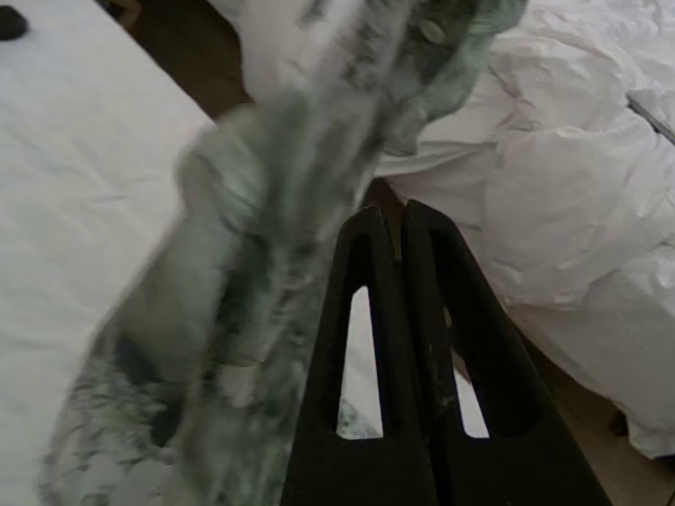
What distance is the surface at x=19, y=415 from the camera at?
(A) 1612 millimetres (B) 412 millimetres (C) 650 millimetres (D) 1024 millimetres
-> C
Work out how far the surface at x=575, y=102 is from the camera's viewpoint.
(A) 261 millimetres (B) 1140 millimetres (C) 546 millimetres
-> B
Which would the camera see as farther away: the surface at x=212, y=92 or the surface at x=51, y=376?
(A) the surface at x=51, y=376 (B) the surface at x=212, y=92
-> B
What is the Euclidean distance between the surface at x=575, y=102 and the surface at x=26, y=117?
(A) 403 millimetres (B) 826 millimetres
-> B
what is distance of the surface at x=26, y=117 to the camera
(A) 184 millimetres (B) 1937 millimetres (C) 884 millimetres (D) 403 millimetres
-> C
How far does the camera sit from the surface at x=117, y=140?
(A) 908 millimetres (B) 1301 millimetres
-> A
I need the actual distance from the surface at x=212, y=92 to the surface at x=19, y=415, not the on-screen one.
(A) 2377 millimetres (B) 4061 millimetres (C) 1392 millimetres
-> C
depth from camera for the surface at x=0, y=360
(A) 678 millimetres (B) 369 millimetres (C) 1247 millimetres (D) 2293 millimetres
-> A
